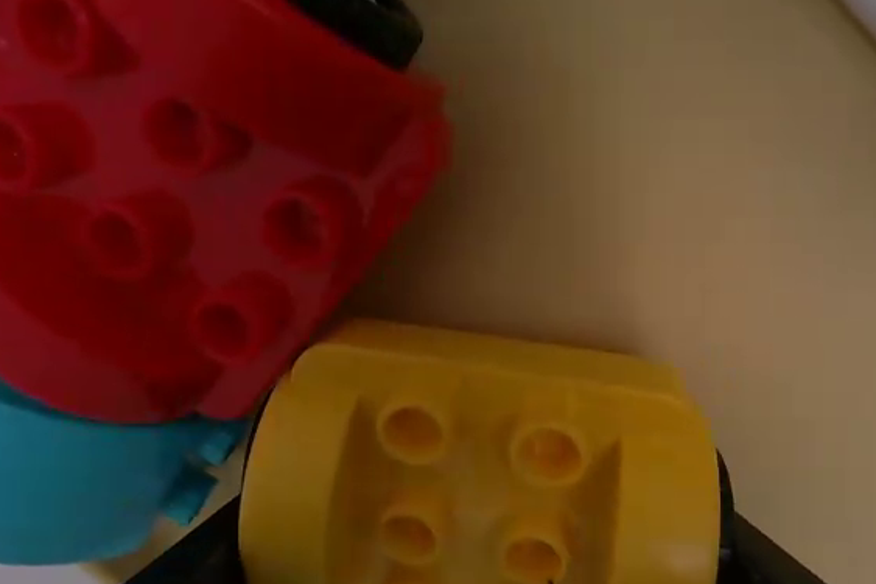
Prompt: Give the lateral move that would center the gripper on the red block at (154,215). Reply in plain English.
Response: For the fingers to line up with the red block at (154,215), the hand should shift 3.7 centimeters to the left.

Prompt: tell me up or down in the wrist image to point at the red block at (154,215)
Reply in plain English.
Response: Judging by the wrist camera, the tool tip reaches alignment with the red block at (154,215) by moving up.

